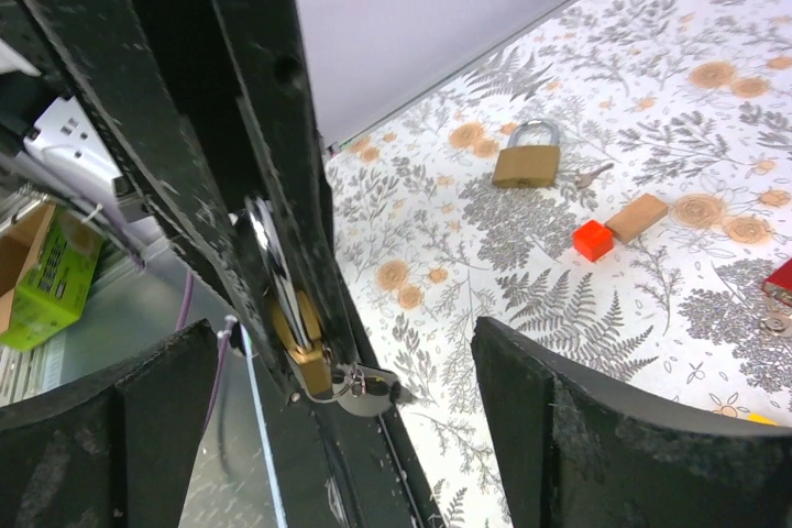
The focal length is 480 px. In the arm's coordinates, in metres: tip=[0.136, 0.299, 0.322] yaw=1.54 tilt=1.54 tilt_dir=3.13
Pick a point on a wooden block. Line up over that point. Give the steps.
Wooden block: pixel (645, 211)
Spot straight below the gripper: (344, 327)
Error right in the picture ≈ 0.163 m
Error up in the picture ≈ 0.238 m
Picture right, in the arm's axes = (cos(yaw), sin(yaw)) = (cos(1.54), sin(1.54)) = (0.031, 1.000)
Picture up, in the arm's axes = (-sin(yaw), cos(yaw)) = (-1.000, 0.031)
Move = error right · picture right + error up · picture up = 0.163 · (0.031, 1.000) + 0.238 · (-1.000, 0.031) = (-0.233, 0.170) m
New position = tip + move = (0.136, 0.299) + (-0.233, 0.170) = (-0.097, 0.469) m
Distance to move = √((-0.233)² + 0.170²) = 0.288 m
Lined up already (within 0.02 m)? 0.288 ≥ 0.02, so no
